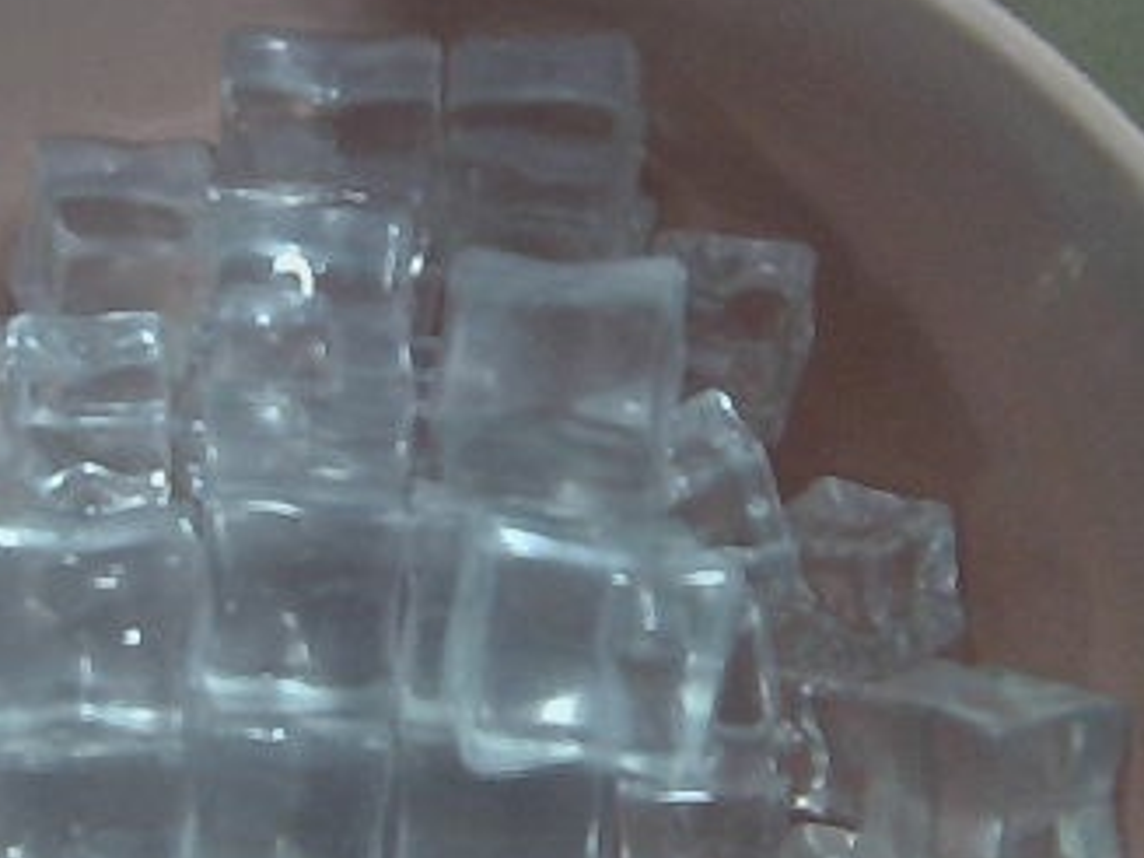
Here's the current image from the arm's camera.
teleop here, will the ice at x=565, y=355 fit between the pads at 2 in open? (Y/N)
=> Y
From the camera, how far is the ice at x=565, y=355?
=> 0.171 m
